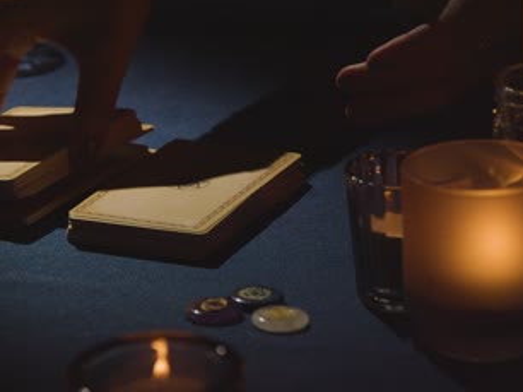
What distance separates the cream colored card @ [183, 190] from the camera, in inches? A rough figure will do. It's roughly 37 inches from the lens.
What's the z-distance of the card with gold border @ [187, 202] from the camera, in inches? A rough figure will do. Depth: 36 inches.
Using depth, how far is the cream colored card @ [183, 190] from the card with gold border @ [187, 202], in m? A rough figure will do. 0.02 metres or so.
